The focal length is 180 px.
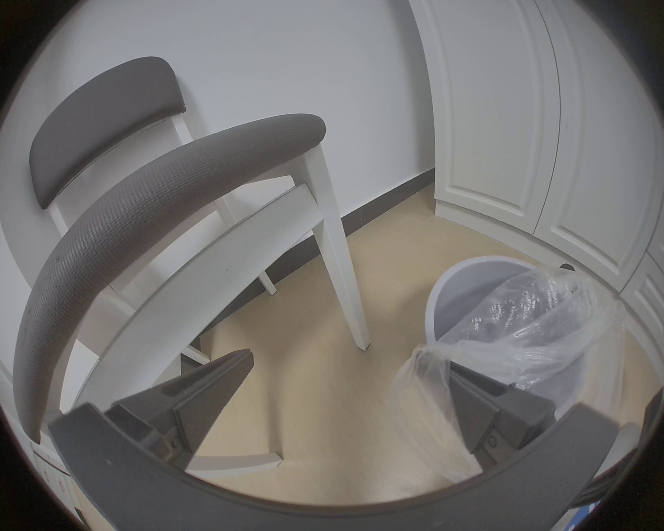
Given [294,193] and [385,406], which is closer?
[294,193]

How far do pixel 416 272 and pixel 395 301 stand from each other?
0.128 metres

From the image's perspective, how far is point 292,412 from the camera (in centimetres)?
32.1

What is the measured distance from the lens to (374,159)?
65.5 cm

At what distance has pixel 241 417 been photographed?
0.322 meters

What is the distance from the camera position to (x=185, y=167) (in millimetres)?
62

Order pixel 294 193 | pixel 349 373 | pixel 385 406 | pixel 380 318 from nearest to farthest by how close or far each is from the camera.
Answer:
pixel 294 193 → pixel 385 406 → pixel 349 373 → pixel 380 318

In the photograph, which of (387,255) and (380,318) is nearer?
(380,318)

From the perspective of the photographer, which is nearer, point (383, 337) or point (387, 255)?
point (383, 337)

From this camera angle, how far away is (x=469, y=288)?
9.41 inches

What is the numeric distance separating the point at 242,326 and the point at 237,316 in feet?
0.196

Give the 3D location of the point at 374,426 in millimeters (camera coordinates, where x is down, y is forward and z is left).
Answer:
(314, 271, -84)

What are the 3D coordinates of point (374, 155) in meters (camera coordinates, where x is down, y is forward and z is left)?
(-0.450, 0.646, -0.173)

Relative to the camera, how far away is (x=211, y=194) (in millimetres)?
77

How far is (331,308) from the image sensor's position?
50.7 cm

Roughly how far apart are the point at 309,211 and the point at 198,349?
0.632m

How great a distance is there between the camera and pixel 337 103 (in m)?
0.463

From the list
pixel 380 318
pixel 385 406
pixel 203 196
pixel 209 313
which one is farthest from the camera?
pixel 380 318

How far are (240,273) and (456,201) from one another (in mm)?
750

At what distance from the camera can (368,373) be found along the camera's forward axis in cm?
35.4

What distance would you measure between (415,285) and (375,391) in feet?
1.011

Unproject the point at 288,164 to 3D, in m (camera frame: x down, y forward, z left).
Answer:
(-0.092, 0.146, 0.039)

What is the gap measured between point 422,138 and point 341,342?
3.334 feet
